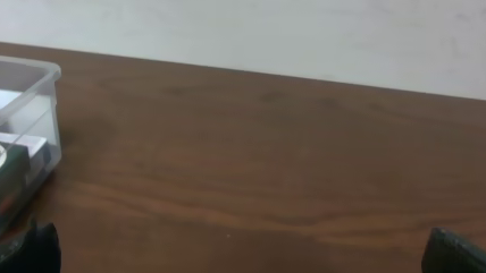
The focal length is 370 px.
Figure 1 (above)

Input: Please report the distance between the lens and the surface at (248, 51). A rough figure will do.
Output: 60 cm
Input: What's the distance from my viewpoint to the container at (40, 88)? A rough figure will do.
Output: 32 cm
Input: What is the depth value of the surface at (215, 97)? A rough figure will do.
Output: 53 cm
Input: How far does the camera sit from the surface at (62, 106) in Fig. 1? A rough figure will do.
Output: 47 cm
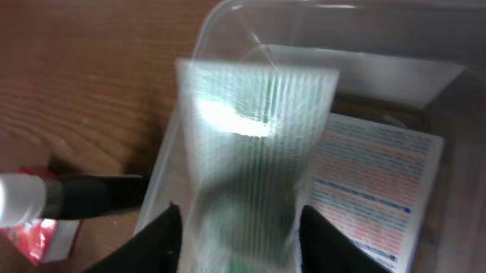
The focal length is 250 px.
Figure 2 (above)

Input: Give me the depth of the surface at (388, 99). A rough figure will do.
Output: 17 cm
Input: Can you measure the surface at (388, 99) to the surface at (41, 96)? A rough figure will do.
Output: 40 cm
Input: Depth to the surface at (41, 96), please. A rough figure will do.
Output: 33 cm
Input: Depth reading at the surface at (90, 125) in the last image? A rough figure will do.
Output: 28 cm
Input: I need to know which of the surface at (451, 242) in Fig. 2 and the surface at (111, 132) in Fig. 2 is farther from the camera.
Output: The surface at (111, 132) in Fig. 2
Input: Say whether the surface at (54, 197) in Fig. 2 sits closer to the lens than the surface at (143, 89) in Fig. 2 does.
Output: Yes
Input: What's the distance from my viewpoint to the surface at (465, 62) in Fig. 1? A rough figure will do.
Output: 58 cm
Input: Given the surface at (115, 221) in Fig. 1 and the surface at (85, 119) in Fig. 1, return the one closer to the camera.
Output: The surface at (115, 221) in Fig. 1
